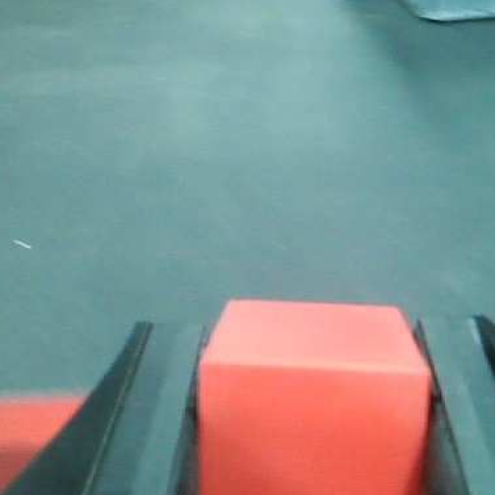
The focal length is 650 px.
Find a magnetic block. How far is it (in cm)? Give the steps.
Pixel: (313, 390)
Edge pixels: (198, 411), (427, 411)
Size in the image = 427 - 198 = 229 px
Actual size ≈ 3.1 cm
Depth = focal length * actual size / size in the image = 650 * 3.1 / 229 = 8.8 cm
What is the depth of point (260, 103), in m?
0.687
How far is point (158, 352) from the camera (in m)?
0.093
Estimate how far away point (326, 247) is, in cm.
48.0
